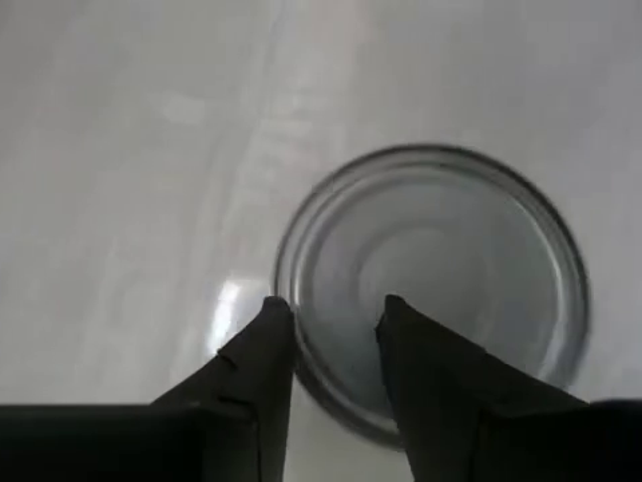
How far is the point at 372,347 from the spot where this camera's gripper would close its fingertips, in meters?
0.050

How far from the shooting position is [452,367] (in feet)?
0.228

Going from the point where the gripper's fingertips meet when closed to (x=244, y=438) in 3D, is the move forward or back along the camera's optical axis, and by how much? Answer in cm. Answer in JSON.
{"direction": "back", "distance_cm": 5.9}

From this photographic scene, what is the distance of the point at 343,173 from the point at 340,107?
0.094 ft

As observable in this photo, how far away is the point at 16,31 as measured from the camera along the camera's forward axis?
0.612ft

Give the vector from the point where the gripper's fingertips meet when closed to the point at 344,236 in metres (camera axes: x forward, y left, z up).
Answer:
(0.053, -0.005, 0.022)

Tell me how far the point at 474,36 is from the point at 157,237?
0.152 m

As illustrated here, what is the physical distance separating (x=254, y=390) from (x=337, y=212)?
10.9 cm

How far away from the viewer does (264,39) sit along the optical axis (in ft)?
0.600

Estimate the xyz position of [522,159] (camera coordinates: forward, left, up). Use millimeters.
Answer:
(170, -77, 31)

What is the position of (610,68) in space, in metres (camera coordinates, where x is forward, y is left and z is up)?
(0.178, -0.114, 0.068)

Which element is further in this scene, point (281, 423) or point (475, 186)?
point (475, 186)

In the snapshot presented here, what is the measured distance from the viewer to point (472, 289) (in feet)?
0.519

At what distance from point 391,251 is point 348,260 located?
16mm

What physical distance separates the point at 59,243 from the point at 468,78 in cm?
17.7

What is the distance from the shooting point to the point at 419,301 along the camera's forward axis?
157 millimetres

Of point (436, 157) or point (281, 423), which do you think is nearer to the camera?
point (281, 423)

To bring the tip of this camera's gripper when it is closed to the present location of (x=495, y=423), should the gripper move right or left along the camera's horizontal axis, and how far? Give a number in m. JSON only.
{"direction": "right", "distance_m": 0.019}

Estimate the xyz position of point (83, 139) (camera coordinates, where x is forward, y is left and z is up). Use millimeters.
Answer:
(175, 100, 42)

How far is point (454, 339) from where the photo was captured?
0.265 ft

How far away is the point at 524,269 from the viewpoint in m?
0.159

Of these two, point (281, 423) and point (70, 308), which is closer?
point (281, 423)

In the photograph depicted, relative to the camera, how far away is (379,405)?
0.151 meters

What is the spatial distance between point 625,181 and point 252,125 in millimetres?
144

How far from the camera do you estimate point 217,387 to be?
6.1 cm
